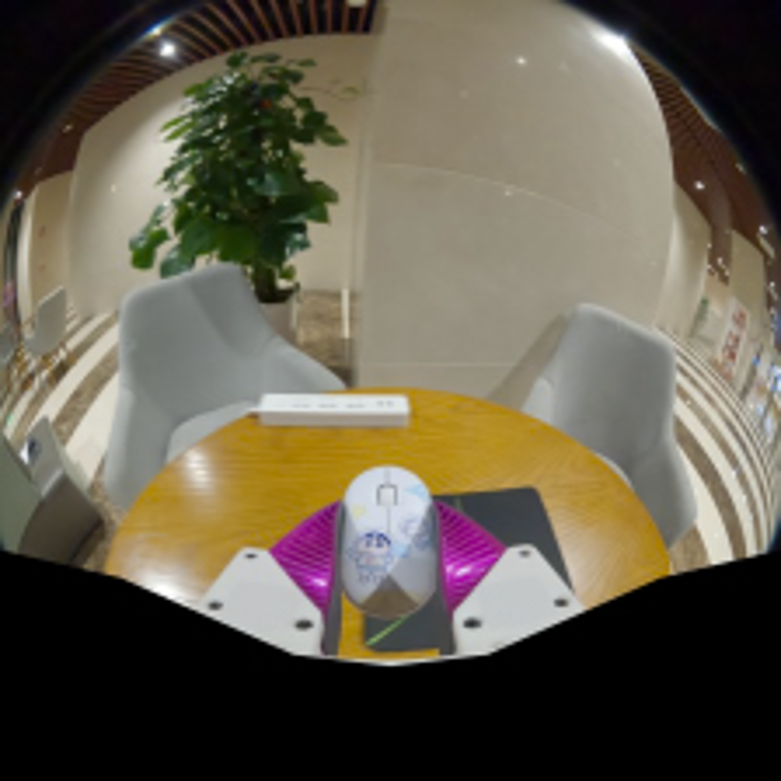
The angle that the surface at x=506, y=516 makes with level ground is 0°.
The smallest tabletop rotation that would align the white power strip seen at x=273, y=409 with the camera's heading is 83°.
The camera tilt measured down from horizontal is 36°.
